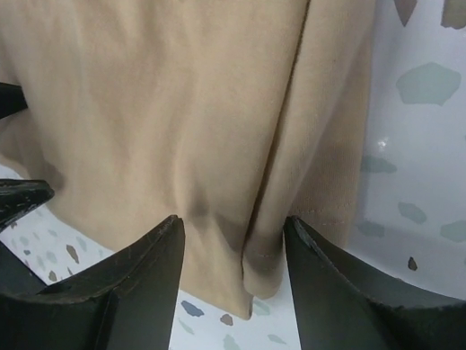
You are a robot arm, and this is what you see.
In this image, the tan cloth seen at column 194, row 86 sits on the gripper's left.
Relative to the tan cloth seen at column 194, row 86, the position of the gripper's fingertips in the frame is lower.
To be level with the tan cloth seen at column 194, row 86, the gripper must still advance 4.5cm.
